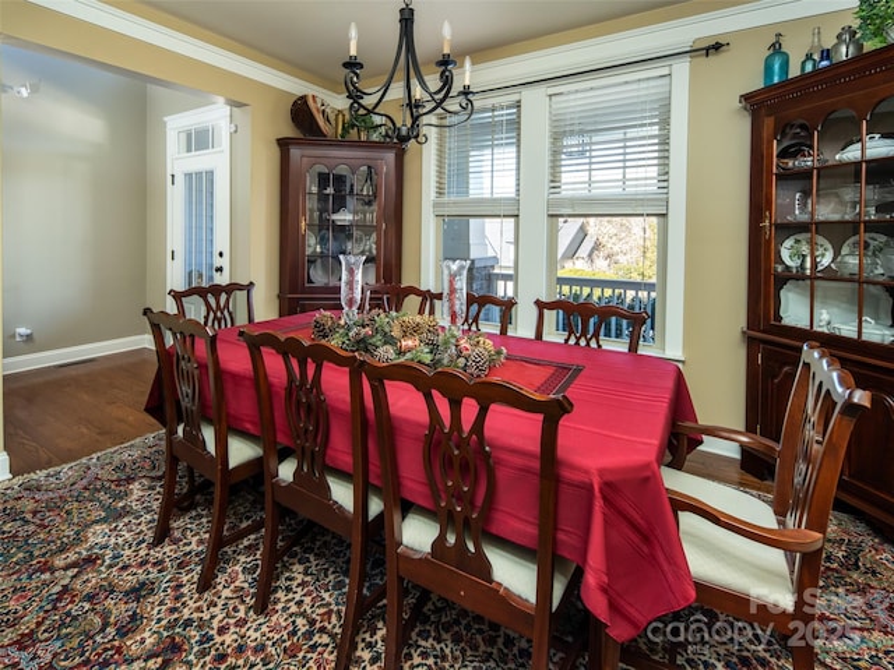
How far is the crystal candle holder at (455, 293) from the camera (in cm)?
189.9
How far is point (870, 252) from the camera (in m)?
2.25
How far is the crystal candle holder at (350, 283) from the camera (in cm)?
215.4
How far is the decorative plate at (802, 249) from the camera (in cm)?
254.3
